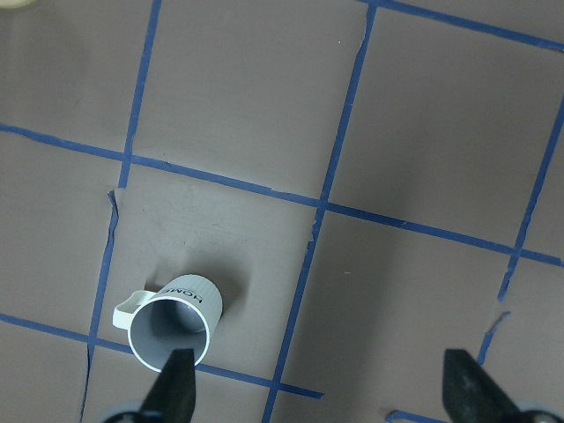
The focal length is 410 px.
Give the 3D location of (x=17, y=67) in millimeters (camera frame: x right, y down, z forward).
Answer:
(-320, -175, 487)

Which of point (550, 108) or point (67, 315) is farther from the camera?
point (67, 315)

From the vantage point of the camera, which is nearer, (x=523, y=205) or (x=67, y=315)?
(x=523, y=205)

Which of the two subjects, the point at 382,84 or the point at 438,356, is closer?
the point at 382,84

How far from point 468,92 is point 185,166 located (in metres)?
0.345

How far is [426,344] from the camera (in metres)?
0.513

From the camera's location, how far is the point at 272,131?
19.20 inches

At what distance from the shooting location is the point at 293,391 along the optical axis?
1.728 feet

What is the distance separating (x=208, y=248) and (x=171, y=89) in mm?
197

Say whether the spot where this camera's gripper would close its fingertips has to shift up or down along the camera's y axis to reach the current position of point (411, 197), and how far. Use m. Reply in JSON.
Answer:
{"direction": "up", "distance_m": 0.076}

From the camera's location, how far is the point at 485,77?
0.473 m

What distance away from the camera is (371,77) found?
0.477 m

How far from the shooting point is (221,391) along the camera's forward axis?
530 mm

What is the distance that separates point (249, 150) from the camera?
491 millimetres

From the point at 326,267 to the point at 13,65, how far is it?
0.449 meters

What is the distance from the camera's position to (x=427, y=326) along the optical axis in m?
0.510

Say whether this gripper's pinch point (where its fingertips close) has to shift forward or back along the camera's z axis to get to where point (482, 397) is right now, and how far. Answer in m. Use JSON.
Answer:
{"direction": "back", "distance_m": 0.043}

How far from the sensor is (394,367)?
518 millimetres

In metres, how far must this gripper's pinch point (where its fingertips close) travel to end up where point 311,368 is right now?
0.389

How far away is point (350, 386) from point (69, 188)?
0.432 meters

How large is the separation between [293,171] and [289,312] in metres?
0.177

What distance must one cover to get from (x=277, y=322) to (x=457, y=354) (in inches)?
15.48

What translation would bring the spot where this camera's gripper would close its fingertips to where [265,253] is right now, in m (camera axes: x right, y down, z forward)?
(-0.035, -0.008, 0.346)

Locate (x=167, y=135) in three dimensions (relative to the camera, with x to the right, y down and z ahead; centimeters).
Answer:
(-14.0, -9.4, 49.2)

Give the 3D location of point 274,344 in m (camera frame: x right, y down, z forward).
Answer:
(-0.012, 0.167, 0.520)
